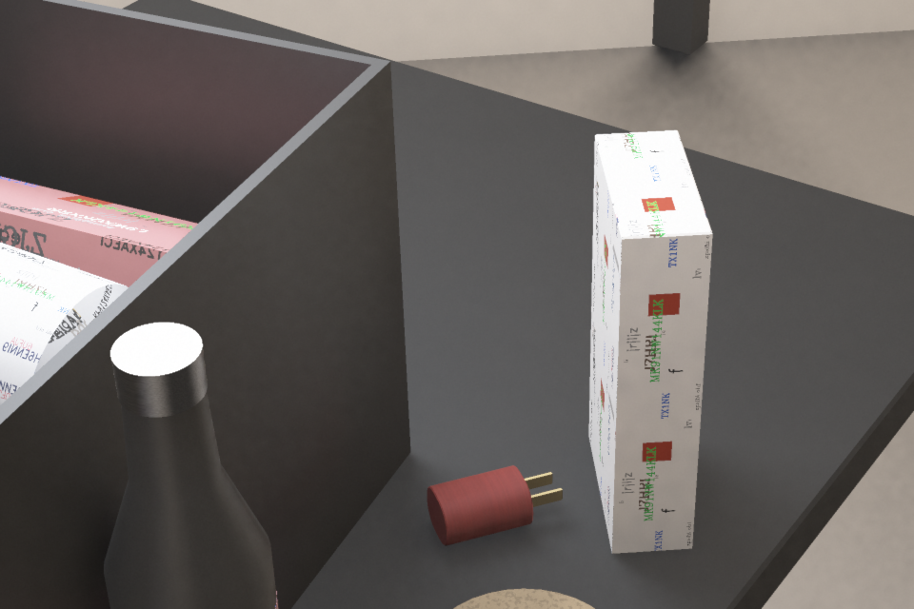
Question: How far is the box at (647, 338) from the plug at (486, 503)?
Answer: 4.9 inches.

Question: How far is the spot at (864, 564) from the spot at (654, 167)?
Answer: 58.7 inches.

Question: How far is the spot at (87, 267) from the spot at (694, 410)?
Answer: 10.8 inches.

Question: How far is the spot at (71, 408) from the spot at (870, 165)?
Answer: 98.1 inches.

